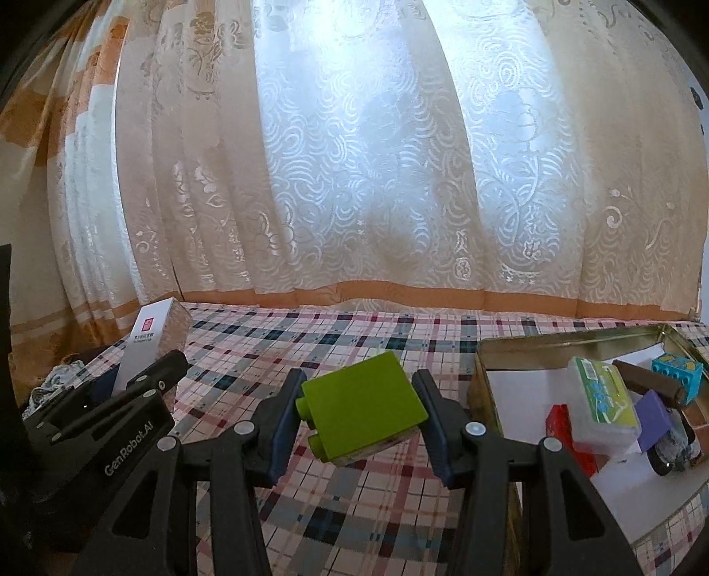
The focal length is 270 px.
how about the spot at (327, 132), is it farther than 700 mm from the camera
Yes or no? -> no
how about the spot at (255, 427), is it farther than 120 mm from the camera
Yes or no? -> no
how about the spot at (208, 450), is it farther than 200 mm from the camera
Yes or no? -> no
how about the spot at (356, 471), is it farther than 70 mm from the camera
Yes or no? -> yes
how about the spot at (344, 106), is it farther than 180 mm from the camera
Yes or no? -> yes
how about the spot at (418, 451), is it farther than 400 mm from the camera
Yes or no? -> no
